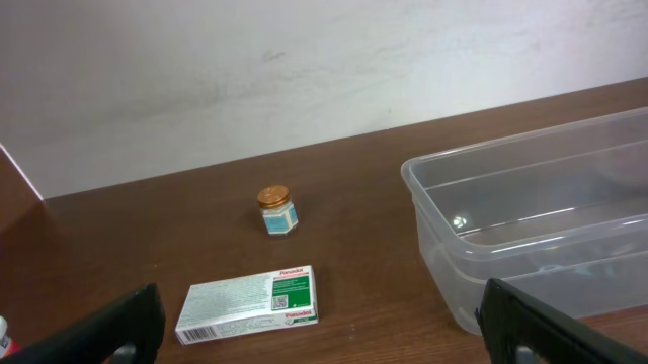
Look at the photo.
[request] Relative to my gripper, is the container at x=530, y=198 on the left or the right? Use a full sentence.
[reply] Horizontally, the container at x=530, y=198 is offset from the gripper to the right.
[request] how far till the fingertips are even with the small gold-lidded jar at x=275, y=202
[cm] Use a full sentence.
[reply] To be level with the small gold-lidded jar at x=275, y=202, the gripper must still advance 26.7 centimetres.
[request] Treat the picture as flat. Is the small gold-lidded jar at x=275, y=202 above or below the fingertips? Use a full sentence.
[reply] In the picture, the small gold-lidded jar at x=275, y=202 is above the fingertips.
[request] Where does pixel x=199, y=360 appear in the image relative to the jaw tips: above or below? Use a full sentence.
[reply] In the image, pixel x=199, y=360 is below the jaw tips.
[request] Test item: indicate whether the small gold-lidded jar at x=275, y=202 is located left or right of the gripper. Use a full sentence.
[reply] With respect to the fingers, the small gold-lidded jar at x=275, y=202 is located on the left.
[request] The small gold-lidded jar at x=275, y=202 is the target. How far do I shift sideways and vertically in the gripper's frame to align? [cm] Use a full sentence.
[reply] To center the small gold-lidded jar at x=275, y=202 on the tool axis, the gripper moves 5.8 centimetres to the left and 11.9 centimetres down.
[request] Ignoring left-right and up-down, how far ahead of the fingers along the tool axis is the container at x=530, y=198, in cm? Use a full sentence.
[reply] In the pointing direction, the distance still to close between the jaws and the container at x=530, y=198 is 21.2 centimetres.
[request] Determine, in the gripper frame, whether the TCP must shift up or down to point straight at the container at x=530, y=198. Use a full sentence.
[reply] To aim directly at the container at x=530, y=198, the end effector must shift, in its own frame, down.
